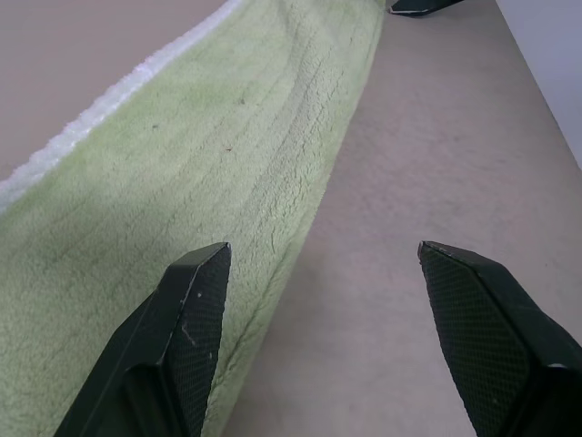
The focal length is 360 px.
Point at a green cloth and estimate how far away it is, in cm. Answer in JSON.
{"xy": [219, 152], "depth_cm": 17.5}
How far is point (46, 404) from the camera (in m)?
0.10
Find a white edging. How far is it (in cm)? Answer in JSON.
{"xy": [43, 159], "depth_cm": 15.2}
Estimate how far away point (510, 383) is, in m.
0.06
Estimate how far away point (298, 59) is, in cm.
23.1
